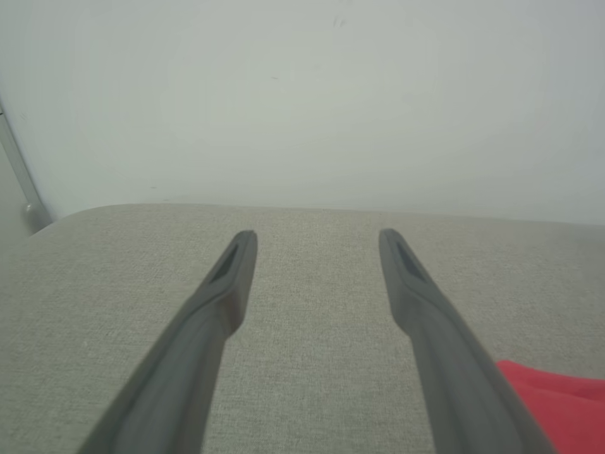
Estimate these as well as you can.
What's the z-distance of the surface at 243,84 from the camera? Round it. Answer in a sentence.
The estimated depth of the surface at 243,84 from the camera is 57 cm.
How much distance separates the camera from the surface at 74,284? Round it. Answer in a sentence.
The camera sees the surface at 74,284 at a depth of 32 cm.
Give the 3D distance separating the surface at 74,284 and the surface at 204,257. Round it. Answer in a sentence.
In the real scene, the surface at 74,284 and the surface at 204,257 are separated by 12 cm, point to point.
Depth of the surface at 514,198 from the viewer? Round it. Answer in a sentence.
From the viewpoint of this photo, the surface at 514,198 is 63 cm away.
